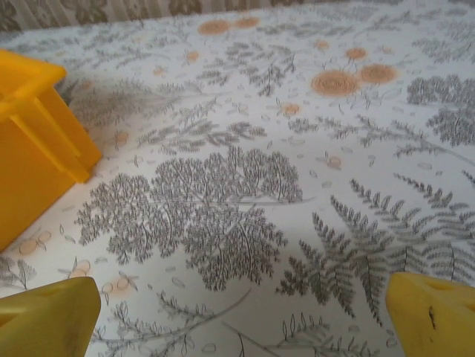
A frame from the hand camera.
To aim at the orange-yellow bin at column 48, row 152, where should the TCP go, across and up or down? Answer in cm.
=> 12.1 cm to the left / 1.0 cm up
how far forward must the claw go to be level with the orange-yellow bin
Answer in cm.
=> about 10.3 cm
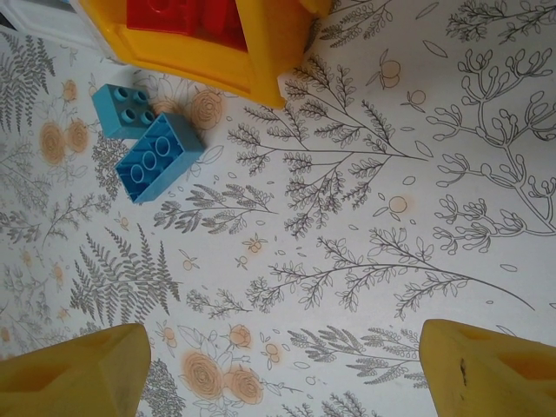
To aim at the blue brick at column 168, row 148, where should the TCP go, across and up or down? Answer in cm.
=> 7.2 cm to the left / 1.4 cm up
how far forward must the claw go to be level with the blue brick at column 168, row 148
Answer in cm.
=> about 14.7 cm
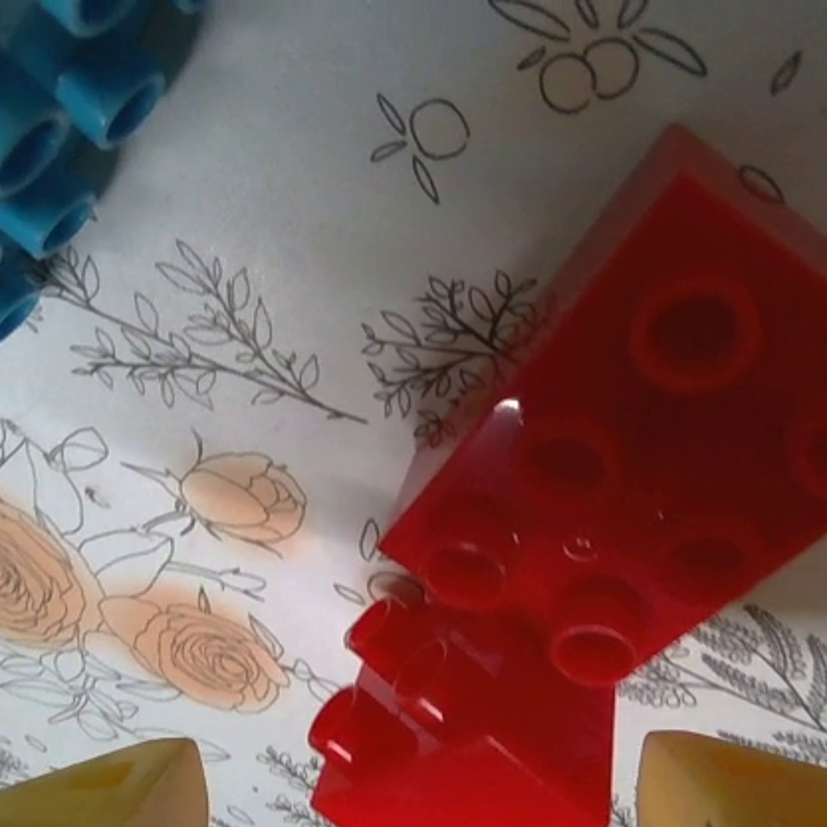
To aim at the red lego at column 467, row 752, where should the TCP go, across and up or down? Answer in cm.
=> 0.4 cm to the right / 1.1 cm up
